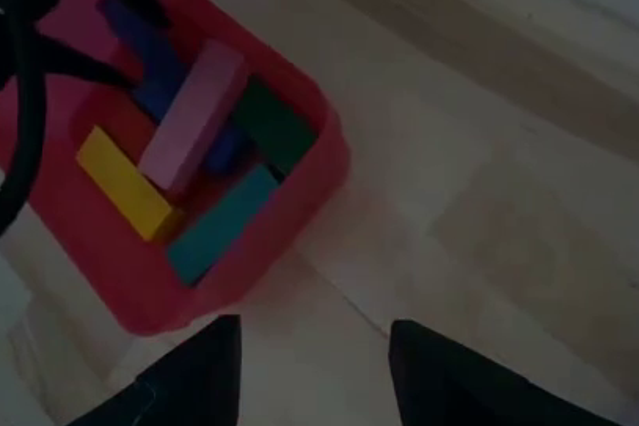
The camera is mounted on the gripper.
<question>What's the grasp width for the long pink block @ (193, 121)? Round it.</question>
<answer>3 centimetres.</answer>
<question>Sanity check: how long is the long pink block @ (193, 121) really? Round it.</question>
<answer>7 centimetres.</answer>
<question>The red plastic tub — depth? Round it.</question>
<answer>25 centimetres.</answer>
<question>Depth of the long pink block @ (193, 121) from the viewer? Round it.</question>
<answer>25 centimetres.</answer>
